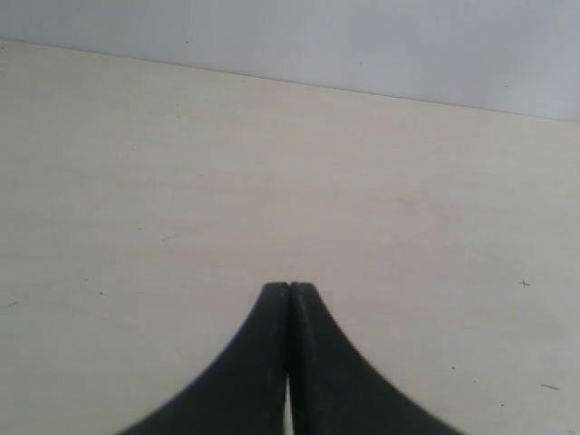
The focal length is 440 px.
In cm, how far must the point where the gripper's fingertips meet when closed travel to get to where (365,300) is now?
25.3

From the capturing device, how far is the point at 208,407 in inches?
2.53

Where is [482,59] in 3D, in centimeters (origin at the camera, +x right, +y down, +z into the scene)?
(29.6, -21.0, 68.5)

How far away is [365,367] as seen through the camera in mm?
78

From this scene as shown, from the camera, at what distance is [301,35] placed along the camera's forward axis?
0.636 meters

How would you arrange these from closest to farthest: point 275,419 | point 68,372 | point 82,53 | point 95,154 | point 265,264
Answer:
point 275,419 → point 68,372 → point 265,264 → point 95,154 → point 82,53

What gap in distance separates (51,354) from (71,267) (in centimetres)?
7.2

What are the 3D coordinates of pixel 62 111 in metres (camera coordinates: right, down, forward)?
(-0.247, -0.093, 0.492)

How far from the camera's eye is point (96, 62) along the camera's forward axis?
1.970 feet

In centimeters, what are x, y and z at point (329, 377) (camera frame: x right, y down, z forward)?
(0.7, 3.0, 7.4)

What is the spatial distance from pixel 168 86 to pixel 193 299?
35.0 centimetres

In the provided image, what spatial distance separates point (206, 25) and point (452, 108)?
39.6 centimetres

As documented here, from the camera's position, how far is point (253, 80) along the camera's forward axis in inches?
25.71

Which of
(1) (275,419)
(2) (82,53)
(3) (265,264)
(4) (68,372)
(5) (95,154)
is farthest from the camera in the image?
(2) (82,53)

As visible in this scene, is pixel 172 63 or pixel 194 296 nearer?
pixel 194 296

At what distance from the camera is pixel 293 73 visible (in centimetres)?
67.4

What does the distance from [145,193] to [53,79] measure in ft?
0.804

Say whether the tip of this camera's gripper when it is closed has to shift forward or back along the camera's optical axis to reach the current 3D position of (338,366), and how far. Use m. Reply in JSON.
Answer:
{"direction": "back", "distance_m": 0.042}

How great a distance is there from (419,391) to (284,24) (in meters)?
0.499

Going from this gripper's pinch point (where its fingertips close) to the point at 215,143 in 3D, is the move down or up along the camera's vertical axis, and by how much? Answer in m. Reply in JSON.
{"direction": "up", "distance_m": 0.092}

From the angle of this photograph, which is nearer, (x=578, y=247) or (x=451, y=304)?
(x=451, y=304)

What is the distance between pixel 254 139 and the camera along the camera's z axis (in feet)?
1.714

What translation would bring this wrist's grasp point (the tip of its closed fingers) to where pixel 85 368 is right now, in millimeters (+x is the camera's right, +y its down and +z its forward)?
(-125, 72, 155)

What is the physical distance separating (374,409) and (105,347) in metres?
0.266

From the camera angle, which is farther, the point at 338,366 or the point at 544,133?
the point at 544,133

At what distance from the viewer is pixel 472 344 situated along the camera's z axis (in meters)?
0.345

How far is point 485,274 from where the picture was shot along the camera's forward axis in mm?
410
